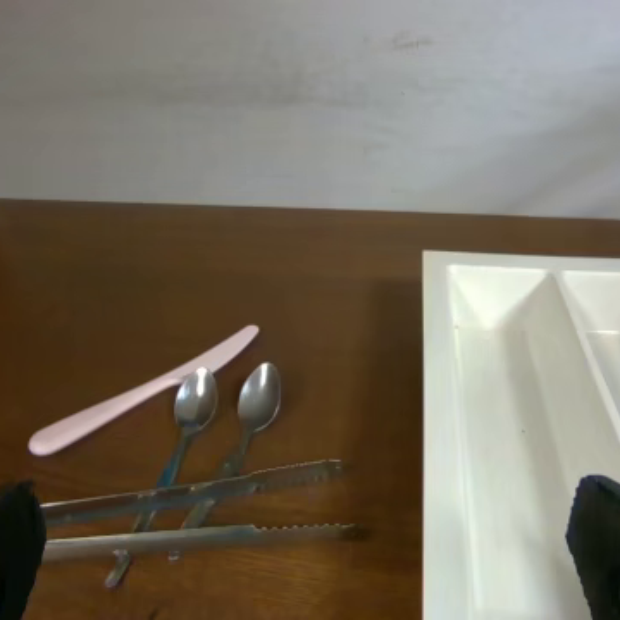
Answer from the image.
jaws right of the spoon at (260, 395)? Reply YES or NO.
YES.
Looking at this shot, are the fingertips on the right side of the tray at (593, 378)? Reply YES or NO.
NO.
